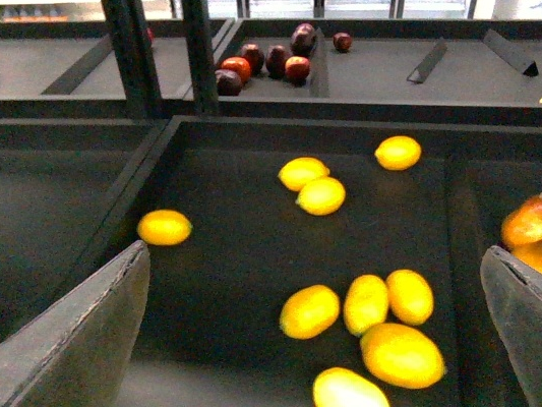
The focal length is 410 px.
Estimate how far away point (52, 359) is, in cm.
6.4
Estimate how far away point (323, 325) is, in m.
0.519
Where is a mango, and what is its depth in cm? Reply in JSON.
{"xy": [401, 354], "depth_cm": 45.0}
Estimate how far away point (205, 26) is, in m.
0.797
